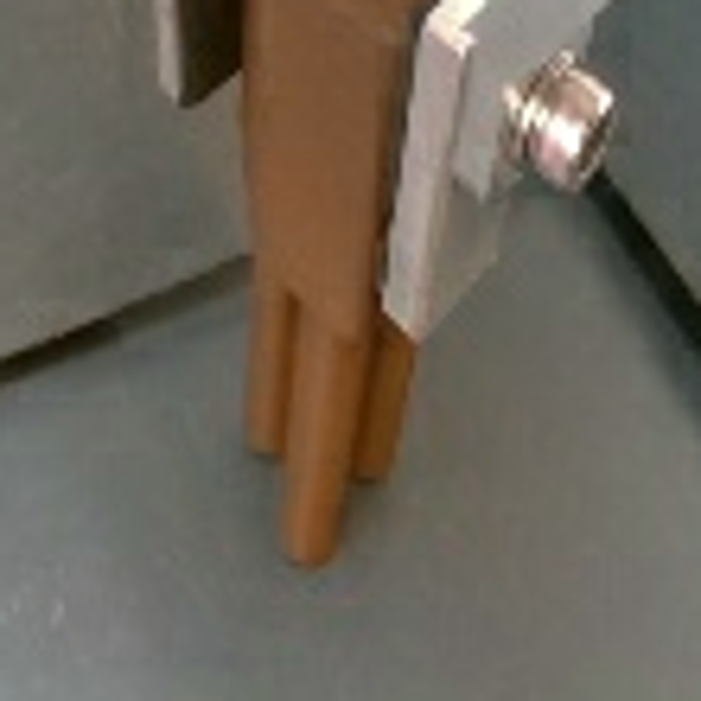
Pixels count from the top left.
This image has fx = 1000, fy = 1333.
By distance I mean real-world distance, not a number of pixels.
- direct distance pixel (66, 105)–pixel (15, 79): 0.4 in
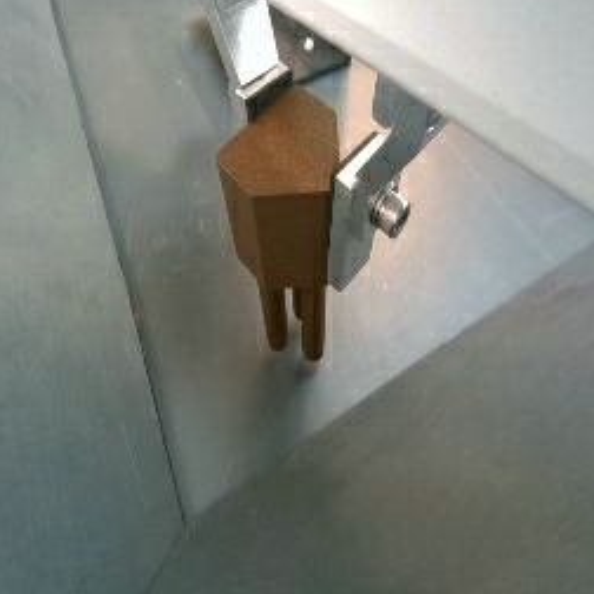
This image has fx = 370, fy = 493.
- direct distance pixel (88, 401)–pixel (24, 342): 1.3 in
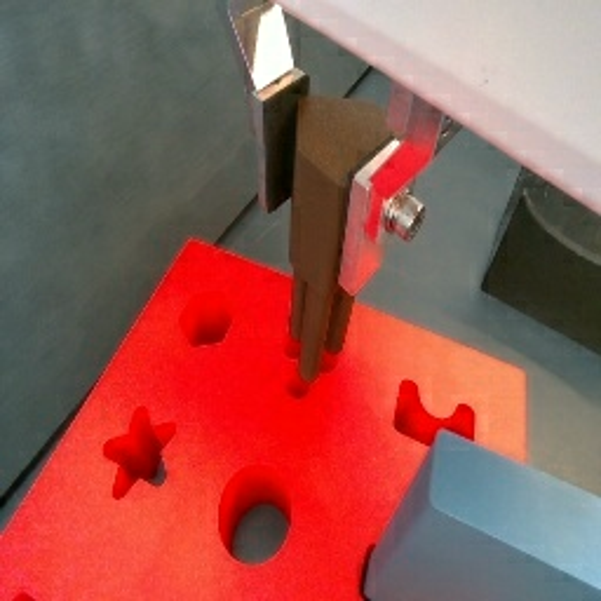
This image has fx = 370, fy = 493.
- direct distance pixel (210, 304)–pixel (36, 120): 5.9 in
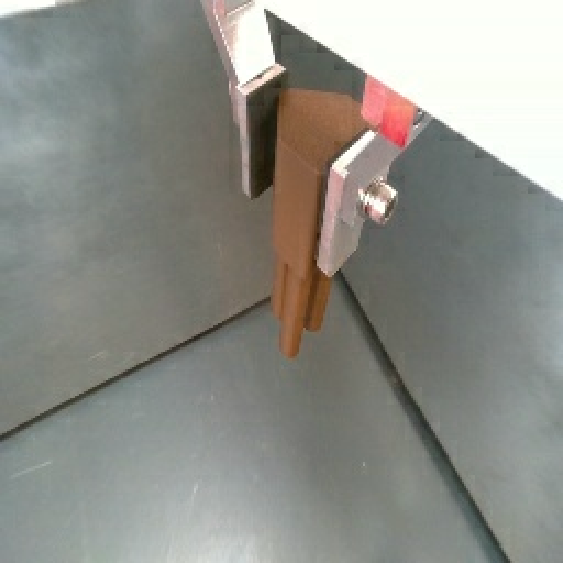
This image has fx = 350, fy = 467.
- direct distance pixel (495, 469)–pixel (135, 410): 10.5 in
